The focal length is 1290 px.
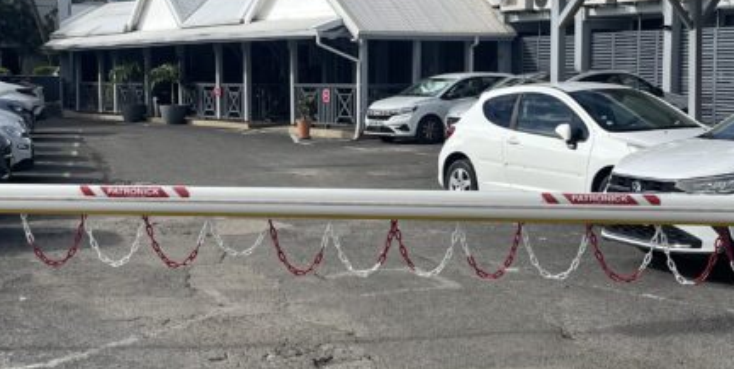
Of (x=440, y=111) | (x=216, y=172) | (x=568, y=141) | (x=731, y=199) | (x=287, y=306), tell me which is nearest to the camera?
(x=731, y=199)

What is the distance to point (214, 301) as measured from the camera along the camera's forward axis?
9685 mm

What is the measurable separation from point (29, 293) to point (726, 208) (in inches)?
225

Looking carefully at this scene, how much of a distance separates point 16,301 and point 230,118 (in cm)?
2922

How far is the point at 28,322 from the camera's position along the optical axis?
8.96 metres

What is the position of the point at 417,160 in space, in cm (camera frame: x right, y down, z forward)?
(91, -43, 2322)

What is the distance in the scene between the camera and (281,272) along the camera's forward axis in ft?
35.8

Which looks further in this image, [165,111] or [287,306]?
[165,111]

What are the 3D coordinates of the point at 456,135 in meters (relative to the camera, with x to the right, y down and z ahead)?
(1.03, -0.57, 14.88)

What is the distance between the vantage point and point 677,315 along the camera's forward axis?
9.01 metres

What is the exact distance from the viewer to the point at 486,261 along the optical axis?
11.6 meters

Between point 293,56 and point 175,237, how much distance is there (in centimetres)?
2149

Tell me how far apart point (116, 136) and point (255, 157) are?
8.73 metres

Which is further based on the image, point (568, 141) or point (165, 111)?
point (165, 111)

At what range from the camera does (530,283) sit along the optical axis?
33.8ft

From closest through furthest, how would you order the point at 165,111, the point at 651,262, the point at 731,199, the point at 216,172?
the point at 731,199 < the point at 651,262 < the point at 216,172 < the point at 165,111

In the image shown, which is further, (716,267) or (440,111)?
(440,111)

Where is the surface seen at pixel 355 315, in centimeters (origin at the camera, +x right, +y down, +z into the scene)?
(-8, 93, 911)

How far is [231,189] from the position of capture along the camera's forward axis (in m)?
6.36

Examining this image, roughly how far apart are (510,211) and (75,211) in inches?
83.8

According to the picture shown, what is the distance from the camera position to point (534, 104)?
14058mm

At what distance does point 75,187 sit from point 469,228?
25.2ft

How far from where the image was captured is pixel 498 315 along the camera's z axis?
357 inches
